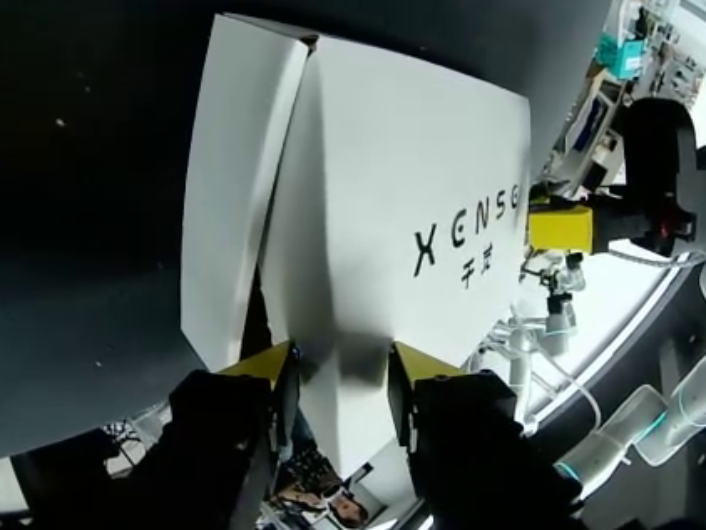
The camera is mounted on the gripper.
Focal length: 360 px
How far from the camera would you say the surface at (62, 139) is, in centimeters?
Around 6.9 centimeters.
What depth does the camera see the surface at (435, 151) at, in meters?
Close to 0.121 meters.
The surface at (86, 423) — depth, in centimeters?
14.6 centimeters or so.
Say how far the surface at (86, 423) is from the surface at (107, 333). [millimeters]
~82 millimeters
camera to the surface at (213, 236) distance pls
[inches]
That's 4.3 inches.
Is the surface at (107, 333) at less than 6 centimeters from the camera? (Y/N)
N
